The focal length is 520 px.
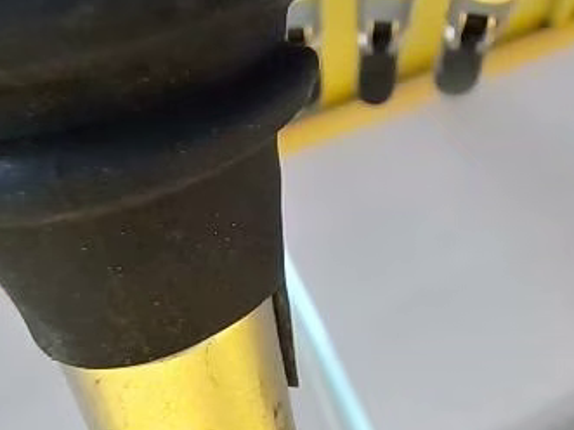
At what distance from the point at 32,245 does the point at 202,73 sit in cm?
2.6

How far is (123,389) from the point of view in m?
0.076

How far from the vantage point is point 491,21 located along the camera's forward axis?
0.122 meters

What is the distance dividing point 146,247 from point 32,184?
0.014 metres

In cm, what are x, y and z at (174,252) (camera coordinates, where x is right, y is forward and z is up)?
(-1.3, 5.9, -0.4)

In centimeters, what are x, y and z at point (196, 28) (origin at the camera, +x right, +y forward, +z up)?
(-0.8, 4.4, 1.6)

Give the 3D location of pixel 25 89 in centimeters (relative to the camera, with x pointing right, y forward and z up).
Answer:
(-2.3, 4.5, 1.1)

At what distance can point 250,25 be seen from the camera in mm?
48

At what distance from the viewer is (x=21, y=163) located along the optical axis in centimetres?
4.8

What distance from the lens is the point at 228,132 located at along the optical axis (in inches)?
1.96

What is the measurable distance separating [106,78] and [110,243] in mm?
20

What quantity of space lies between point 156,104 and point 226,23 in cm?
1.1

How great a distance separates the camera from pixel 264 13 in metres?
0.049

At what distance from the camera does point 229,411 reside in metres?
0.083

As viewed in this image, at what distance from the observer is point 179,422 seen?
3.21 inches

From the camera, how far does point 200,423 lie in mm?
83
